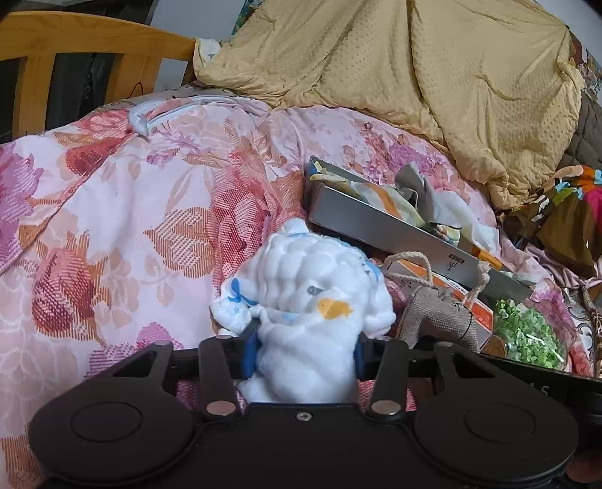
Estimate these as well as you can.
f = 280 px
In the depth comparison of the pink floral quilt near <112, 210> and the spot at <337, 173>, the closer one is the pink floral quilt near <112, 210>.
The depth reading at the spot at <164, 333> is eleven centimetres.
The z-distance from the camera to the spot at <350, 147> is fifty-six centimetres.
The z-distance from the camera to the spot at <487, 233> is thirty-two centimetres.
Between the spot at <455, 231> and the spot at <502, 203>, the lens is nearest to the spot at <455, 231>.
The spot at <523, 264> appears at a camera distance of fifty centimetres.
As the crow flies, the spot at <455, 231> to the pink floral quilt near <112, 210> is thirty-four centimetres.
